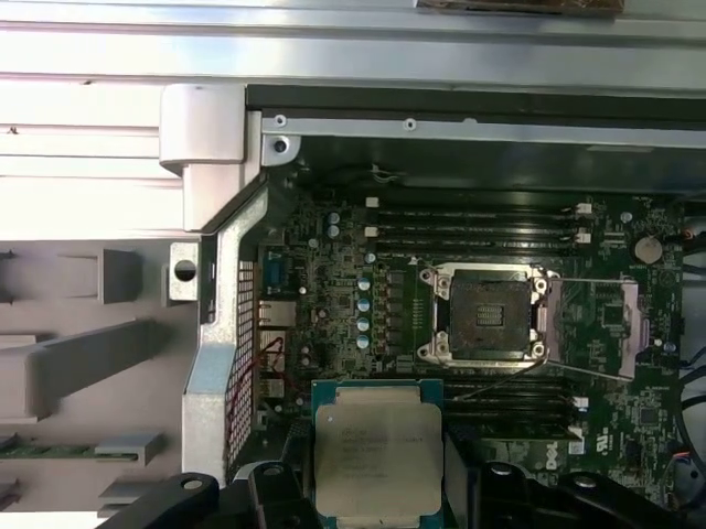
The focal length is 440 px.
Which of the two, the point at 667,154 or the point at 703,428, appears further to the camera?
the point at 703,428

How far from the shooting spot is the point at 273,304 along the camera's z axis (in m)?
0.289

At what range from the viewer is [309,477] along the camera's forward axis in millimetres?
138

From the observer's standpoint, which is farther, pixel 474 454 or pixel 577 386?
pixel 577 386

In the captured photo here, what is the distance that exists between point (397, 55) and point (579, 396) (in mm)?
287

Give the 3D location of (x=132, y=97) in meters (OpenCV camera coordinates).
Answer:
(-0.170, -0.135, 0.337)

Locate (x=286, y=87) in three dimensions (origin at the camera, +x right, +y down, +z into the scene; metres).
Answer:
(-0.025, -0.070, 0.166)

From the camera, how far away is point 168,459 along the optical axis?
330 mm

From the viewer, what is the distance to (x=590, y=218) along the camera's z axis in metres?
0.310

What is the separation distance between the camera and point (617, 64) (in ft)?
1.120

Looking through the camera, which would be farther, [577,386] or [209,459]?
[577,386]

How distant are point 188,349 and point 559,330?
0.277 metres

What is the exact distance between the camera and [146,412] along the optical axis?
1.083 feet

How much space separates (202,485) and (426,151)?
162 millimetres

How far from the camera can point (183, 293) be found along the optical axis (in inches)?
7.18

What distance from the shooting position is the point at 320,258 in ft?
1.045

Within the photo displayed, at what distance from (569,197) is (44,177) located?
1.308 feet

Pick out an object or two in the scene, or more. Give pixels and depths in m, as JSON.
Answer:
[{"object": "cpu", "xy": [377, 456], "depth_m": 0.147}, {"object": "motherboard", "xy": [332, 277], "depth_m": 0.319}, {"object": "socket", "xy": [482, 315], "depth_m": 0.316}]
